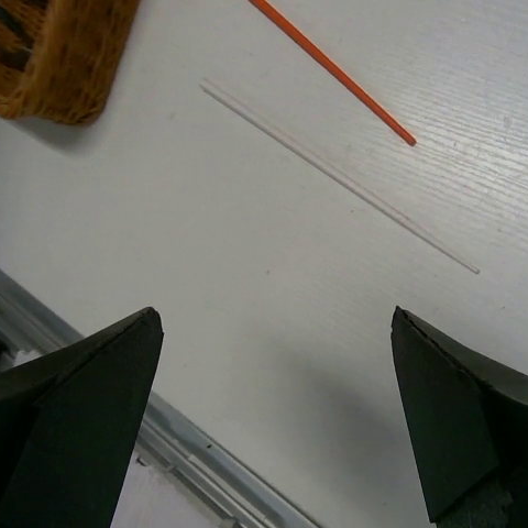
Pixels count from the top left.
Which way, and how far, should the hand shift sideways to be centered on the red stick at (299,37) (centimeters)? right 0.9
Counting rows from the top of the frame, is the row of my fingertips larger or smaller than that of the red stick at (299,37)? larger
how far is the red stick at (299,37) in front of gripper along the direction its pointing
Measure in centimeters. 21.7
